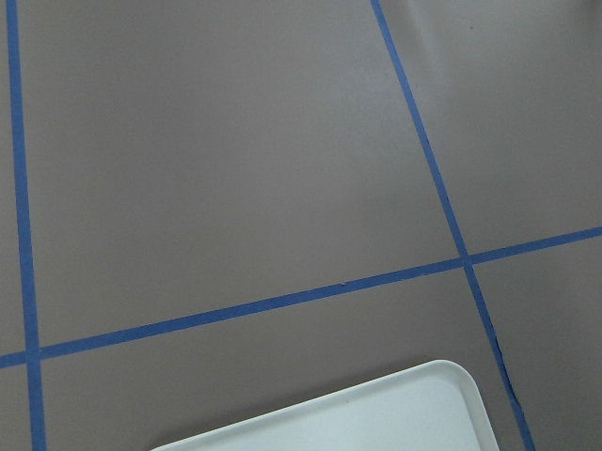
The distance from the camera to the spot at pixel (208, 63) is 46.3 cm.
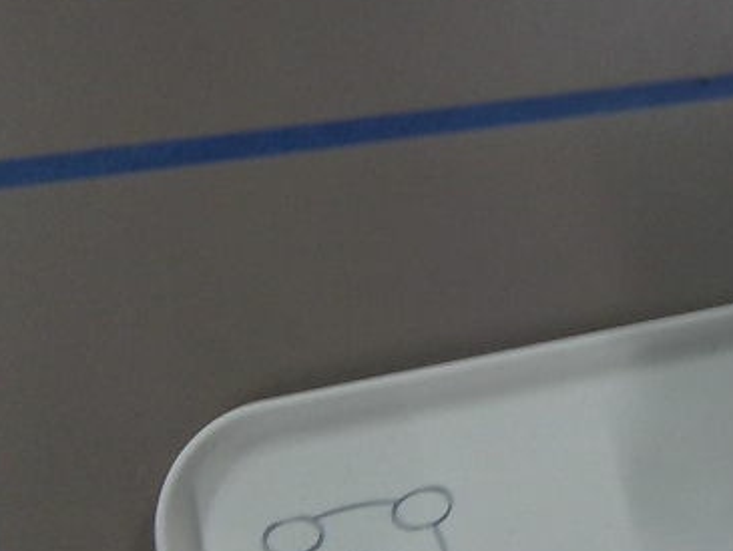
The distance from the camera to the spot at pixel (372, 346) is 31.5 cm.
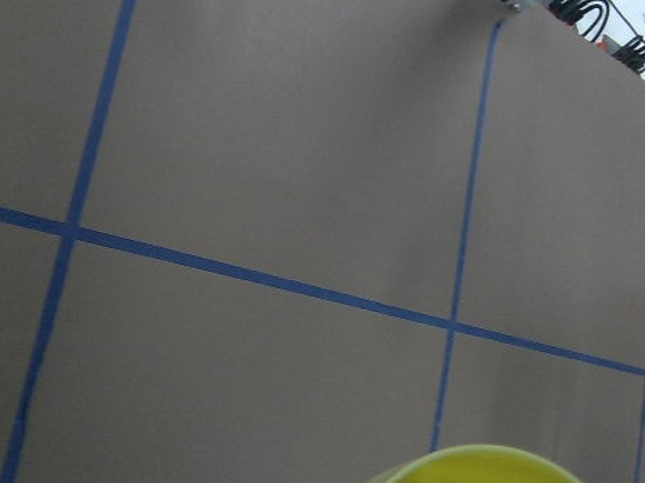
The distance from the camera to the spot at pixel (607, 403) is 83.8 cm.
